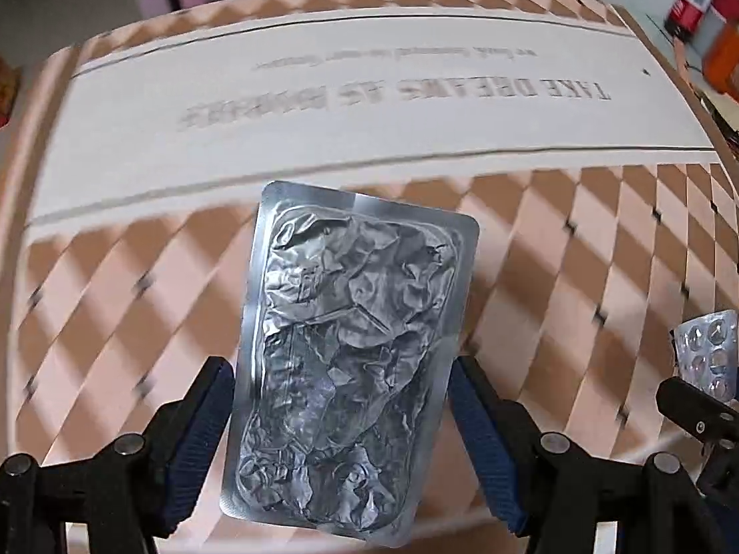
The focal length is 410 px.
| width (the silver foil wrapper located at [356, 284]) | 5.7 cm |
